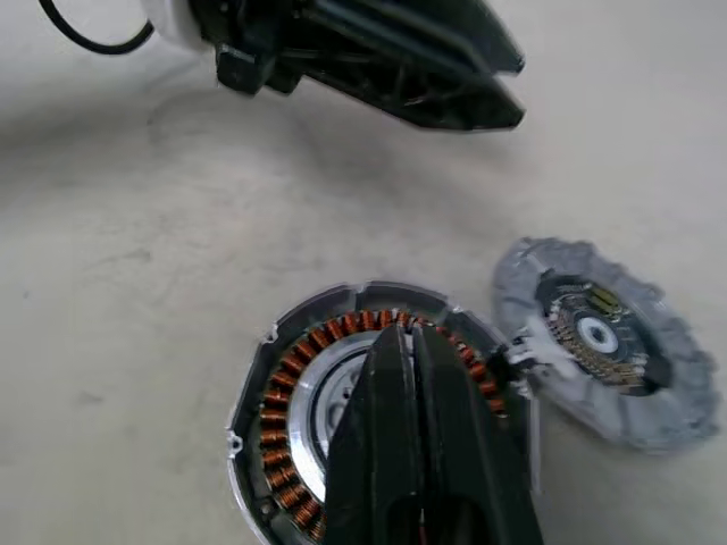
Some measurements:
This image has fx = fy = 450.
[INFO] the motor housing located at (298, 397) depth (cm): 13
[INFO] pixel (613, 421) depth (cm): 14
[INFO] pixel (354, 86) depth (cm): 16
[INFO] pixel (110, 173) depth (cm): 21
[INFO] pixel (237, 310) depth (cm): 17
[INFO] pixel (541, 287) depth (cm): 17
